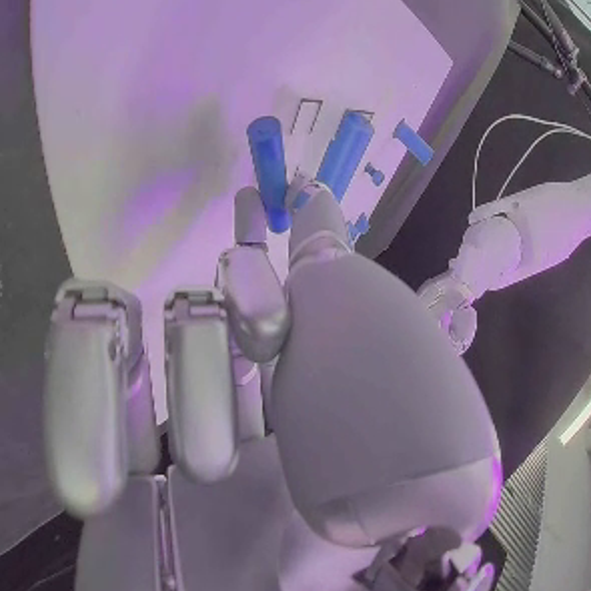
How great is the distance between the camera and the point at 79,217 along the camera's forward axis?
0.289ft

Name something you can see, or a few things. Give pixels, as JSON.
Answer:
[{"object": "blue peg", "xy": [267, 171]}]

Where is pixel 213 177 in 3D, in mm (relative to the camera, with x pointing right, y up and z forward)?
(-43, 49, 131)

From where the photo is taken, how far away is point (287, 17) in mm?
95

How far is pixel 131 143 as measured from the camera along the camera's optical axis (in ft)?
0.286

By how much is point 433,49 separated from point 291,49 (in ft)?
0.631

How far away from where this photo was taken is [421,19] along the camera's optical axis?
0.156m

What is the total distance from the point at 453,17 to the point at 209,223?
11.24 inches

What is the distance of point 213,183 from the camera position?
0.135 m

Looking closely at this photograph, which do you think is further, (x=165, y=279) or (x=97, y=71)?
(x=165, y=279)

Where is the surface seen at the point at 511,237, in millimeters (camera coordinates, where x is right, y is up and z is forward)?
(307, 61, 303)

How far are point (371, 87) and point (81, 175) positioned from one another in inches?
7.56

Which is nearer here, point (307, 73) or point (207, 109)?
point (207, 109)

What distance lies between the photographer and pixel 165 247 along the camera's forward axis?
0.138 m

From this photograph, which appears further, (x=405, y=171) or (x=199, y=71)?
(x=405, y=171)

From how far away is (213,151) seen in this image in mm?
120

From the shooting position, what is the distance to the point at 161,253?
13.8 cm

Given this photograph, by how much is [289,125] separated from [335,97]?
4.4 cm
